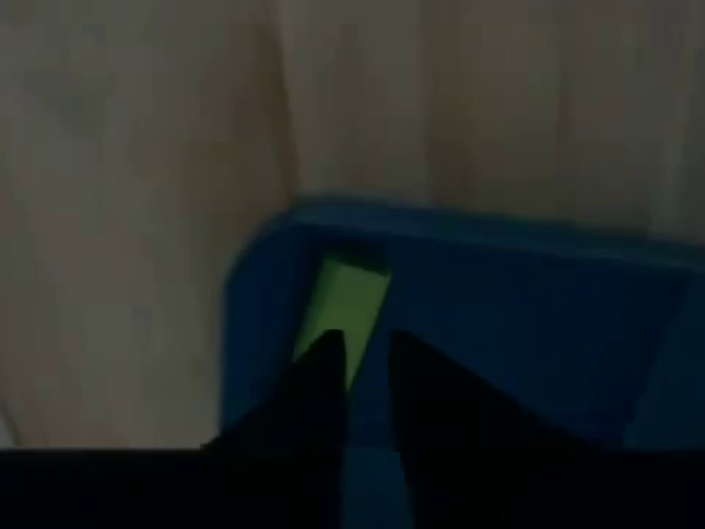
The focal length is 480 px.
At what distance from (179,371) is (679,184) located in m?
0.210

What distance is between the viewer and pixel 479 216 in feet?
0.603

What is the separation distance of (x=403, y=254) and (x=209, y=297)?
76mm

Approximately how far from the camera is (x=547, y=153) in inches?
7.11

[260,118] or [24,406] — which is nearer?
[260,118]

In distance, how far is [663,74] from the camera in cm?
17.7

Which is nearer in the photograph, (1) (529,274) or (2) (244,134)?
(2) (244,134)

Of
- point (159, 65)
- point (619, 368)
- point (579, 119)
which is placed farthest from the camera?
point (619, 368)

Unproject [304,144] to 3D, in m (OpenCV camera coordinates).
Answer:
(-0.017, -0.042, 0.168)

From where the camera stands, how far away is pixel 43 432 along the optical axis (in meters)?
0.190

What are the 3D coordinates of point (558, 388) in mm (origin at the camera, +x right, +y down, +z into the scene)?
(87, 53, 207)

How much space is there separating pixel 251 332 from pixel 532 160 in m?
0.124

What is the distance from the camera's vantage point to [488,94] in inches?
6.74

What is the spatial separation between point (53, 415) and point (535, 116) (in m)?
0.223

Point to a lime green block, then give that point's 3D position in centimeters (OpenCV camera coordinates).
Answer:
(347, 300), at (-0.2, 1.2, 16.4)

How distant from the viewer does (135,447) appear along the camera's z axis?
7.78 inches

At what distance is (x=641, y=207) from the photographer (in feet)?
0.629

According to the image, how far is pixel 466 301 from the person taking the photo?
0.625 ft
